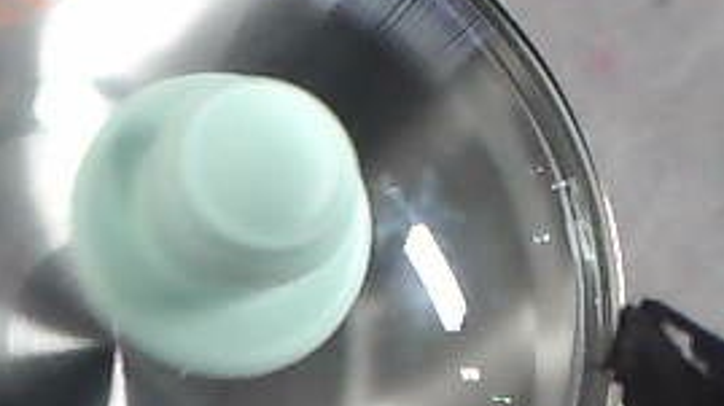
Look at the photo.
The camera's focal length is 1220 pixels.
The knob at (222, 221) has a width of 5.0 centimetres.
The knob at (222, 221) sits 17.1 centimetres from the camera.
